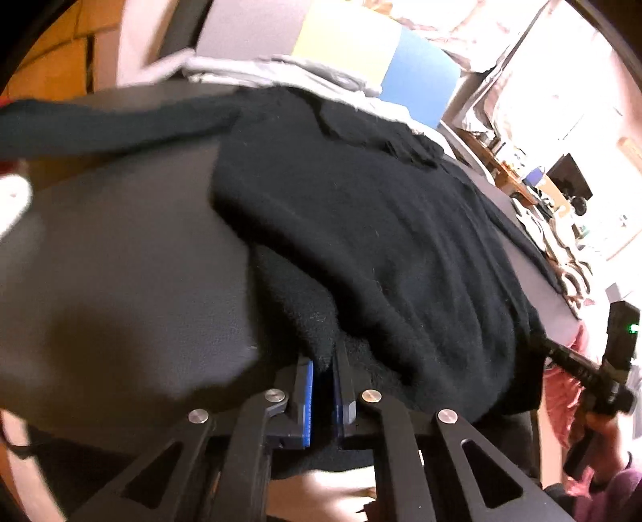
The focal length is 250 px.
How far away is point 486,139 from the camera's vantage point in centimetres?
106.1

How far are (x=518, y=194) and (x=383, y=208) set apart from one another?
4.997 feet

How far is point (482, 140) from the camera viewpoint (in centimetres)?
108.1

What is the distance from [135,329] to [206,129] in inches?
8.64

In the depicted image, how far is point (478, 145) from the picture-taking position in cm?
107.4

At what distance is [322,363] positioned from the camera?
4.26 inches

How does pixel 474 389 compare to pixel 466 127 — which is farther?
pixel 466 127

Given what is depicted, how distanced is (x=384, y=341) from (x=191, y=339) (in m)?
0.11

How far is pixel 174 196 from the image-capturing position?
0.530 ft

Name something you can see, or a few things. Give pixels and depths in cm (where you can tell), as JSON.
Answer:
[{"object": "cluttered desk", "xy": [553, 192]}, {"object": "black knit sweater", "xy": [361, 209], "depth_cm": 20.8}, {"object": "dark leather-like table", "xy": [112, 261], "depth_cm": 12.1}]

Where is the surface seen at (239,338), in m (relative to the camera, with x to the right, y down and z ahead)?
(-0.043, 0.031, 0.126)

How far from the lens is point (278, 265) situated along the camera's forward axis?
0.480ft

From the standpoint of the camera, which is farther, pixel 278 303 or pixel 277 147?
pixel 277 147

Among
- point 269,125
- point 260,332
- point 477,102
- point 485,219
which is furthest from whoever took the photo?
point 477,102

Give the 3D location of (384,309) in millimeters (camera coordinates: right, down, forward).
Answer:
(37, 17, 140)

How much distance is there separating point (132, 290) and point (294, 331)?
0.10 metres

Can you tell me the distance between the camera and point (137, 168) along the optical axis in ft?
0.54

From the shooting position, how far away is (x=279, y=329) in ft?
0.43
